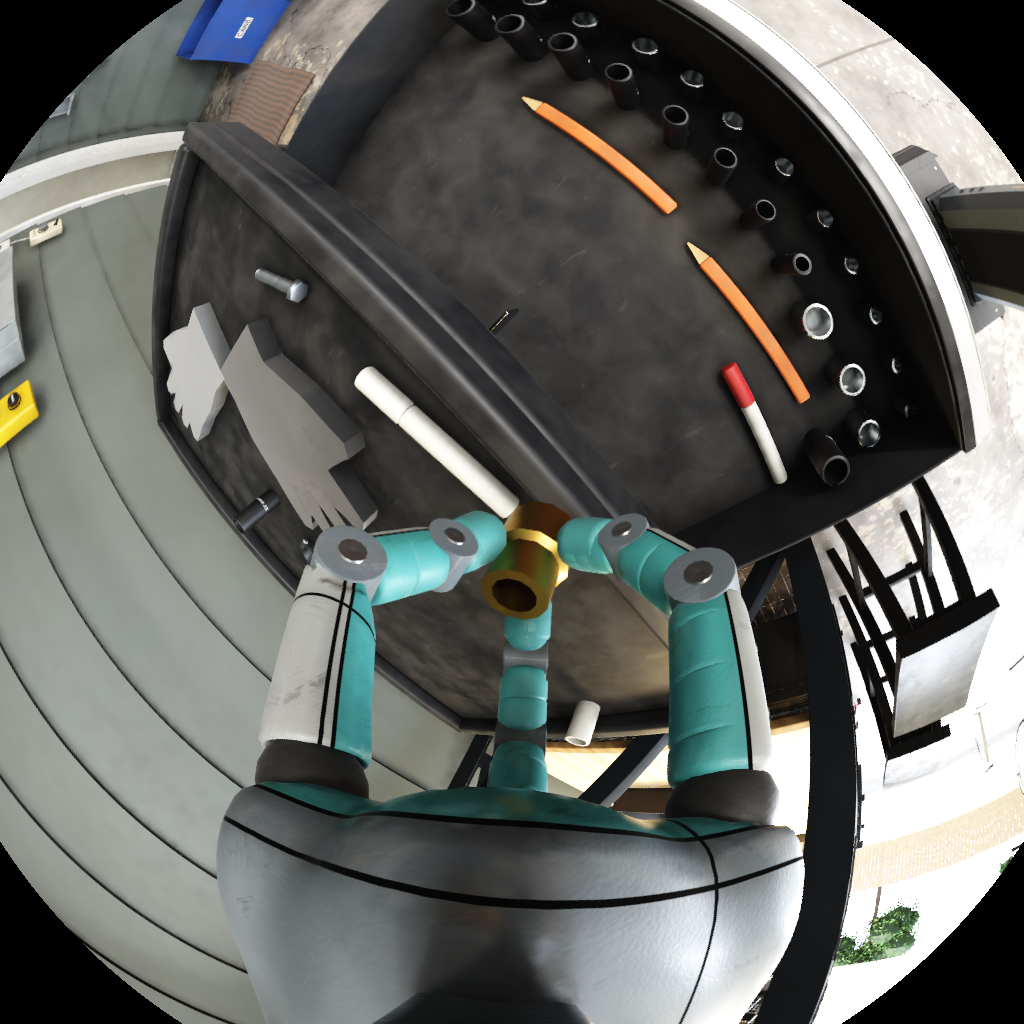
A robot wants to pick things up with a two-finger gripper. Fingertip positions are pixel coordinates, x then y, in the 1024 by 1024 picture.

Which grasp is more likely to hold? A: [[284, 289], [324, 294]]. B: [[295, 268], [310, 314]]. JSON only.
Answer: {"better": "A", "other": "blocked"}

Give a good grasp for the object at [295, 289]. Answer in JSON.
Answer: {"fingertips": [[303, 270], [303, 310]]}

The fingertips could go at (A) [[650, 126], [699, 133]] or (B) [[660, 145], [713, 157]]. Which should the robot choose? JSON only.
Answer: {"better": "A", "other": "blocked"}

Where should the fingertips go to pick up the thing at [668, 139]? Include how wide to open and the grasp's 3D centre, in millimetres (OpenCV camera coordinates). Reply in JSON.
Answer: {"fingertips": [[648, 126], [701, 134]], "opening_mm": 41, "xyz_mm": [122, -287, 146]}

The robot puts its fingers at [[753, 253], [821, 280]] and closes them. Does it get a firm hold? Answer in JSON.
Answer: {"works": true}

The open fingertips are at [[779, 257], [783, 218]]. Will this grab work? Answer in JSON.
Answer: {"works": false, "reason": "finger_hits_object"}

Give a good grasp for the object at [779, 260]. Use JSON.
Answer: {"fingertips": [[783, 242], [793, 288]]}

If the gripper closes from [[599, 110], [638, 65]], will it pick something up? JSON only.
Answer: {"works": true}

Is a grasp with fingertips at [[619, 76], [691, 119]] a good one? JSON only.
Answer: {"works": false, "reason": "blocked"}

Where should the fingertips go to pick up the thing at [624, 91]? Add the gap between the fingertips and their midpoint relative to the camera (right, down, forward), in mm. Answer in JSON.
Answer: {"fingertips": [[597, 93], [650, 87]], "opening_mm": 42, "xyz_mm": [86, -326, 135]}

